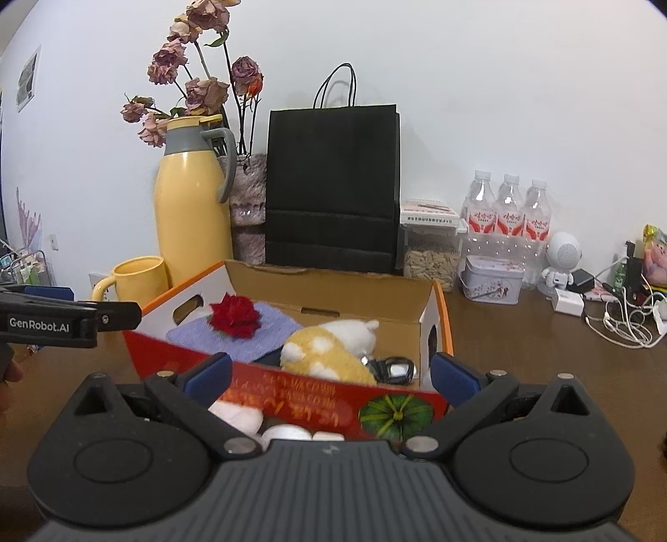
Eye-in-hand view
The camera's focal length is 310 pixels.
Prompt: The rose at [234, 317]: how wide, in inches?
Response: 2.1

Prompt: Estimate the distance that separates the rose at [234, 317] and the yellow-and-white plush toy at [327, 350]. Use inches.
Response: 4.4

